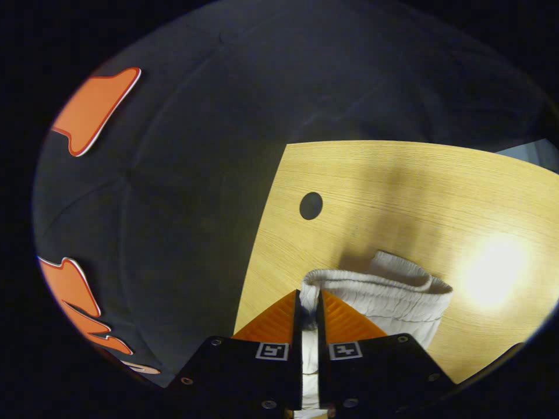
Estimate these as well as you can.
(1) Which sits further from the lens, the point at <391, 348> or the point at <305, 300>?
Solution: point at <305, 300>
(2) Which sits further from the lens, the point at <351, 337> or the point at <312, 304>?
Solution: point at <312, 304>
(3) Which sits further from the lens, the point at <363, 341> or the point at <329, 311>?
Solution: point at <329, 311>
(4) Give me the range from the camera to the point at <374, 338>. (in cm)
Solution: 6.0
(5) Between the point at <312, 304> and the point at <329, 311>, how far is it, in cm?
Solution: 2.0
